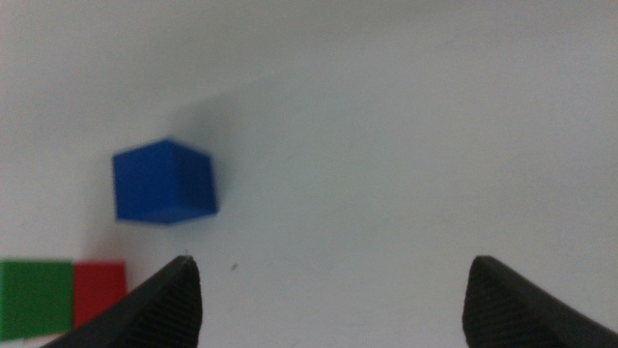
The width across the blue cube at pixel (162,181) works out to 3 in.
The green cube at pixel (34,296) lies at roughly 10 in from the camera.
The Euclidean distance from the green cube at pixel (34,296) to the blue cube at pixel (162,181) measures 4 in.
